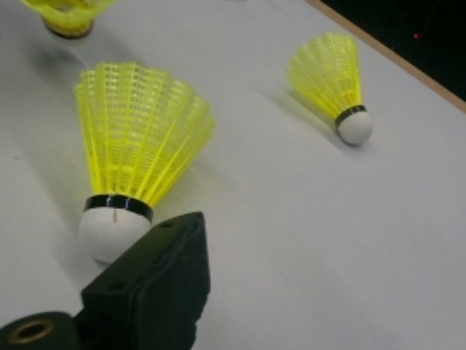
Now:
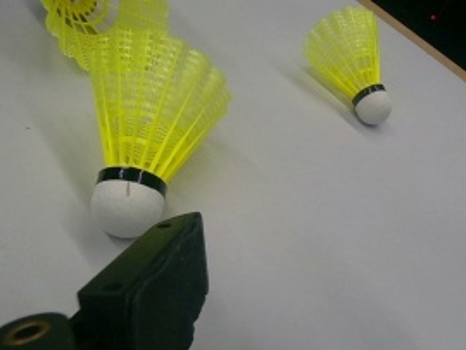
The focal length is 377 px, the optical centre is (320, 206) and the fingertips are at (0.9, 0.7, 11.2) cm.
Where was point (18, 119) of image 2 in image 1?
[6, 150]
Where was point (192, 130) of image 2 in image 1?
[177, 156]
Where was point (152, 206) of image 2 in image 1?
[139, 231]
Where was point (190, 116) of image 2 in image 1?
[175, 143]
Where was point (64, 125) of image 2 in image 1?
[52, 154]
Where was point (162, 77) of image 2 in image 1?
[147, 107]
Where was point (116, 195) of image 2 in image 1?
[103, 222]
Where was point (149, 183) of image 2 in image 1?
[135, 209]
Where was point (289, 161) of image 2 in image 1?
[273, 181]
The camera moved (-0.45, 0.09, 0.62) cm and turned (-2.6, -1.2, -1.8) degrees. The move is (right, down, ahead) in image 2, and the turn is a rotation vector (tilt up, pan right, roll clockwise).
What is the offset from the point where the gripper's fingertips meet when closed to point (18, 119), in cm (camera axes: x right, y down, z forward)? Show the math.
Match in image 1: (6, 150)
Lens distortion: small
Without the rotation = (6, 150) rotated by (2.6, 1.2, 1.8) degrees = (19, 124)
Parallax in y = 124 - 119 = 5 px, too small to triangulate
Estimated depth ~ 17.7 cm
Right of the camera ~ -14.4 cm
Down from the camera ~ -4.1 cm
From the fingertips = (right, down, depth) - fingertips = (-14.4, -4.1, 17.7) - (0.9, 0.7, 11.2) = (-15.3, -4.8, 6.5) cm
Between the fingers? no
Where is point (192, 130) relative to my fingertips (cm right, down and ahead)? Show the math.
Match in image 1: (177, 156)
Lens distortion: small
Without the rotation = (177, 156) rotated by (2.6, 1.2, 1.8) degrees = (187, 135)
Parallax in x = 187 - 192 = -5 px, too small to triangulate
Estimated depth ~ 16.7 cm
Right of the camera = (x - centre x) * depth / focal length = (192 - 320) * 16.7 / 377 = -5.7 cm
Down from the camera = (y - centre y) * depth / focal length = (130 - 206) * 16.7 / 377 = -3.4 cm
From the fingertips = (right, down, depth) - fingertips = (-5.7, -3.4, 16.7) - (0.9, 0.7, 11.2) = (-6.6, -4.1, 5.5) cm
Between the fingers? no
